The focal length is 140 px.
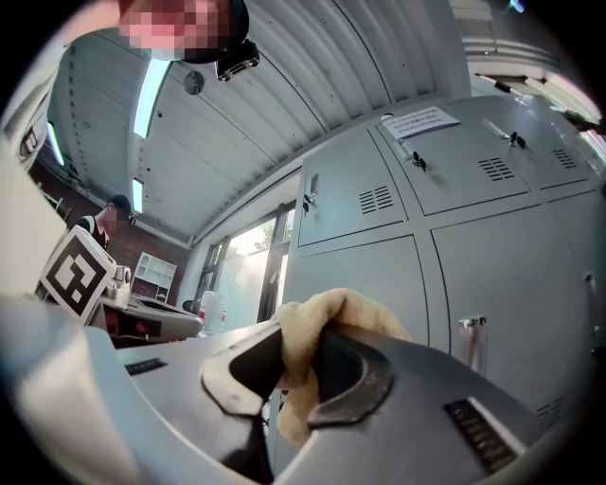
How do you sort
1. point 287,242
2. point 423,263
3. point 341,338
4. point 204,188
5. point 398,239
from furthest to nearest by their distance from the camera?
point 204,188 > point 287,242 > point 398,239 > point 423,263 > point 341,338

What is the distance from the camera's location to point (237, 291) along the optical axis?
1.876m

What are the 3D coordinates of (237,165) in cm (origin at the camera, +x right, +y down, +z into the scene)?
(-87.1, -108.9, 167.6)

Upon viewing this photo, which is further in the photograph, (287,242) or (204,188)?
(204,188)

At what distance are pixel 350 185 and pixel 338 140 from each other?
286mm

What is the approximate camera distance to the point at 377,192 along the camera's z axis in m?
0.288

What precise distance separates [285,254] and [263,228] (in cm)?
79.5

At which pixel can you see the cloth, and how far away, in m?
(333,305), 0.085 m

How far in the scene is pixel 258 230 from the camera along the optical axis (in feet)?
7.160

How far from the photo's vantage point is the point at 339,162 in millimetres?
417

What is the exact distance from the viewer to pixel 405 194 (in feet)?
0.800

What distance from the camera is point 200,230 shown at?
3248mm

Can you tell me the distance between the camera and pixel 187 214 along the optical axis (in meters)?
2.635

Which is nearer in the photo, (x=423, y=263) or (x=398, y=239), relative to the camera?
(x=423, y=263)

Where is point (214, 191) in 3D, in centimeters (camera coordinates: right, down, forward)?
(-147.4, -91.9, 210.5)

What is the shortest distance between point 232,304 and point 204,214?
2.039 metres

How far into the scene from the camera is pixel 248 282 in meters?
1.778

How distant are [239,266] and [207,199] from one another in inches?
54.72
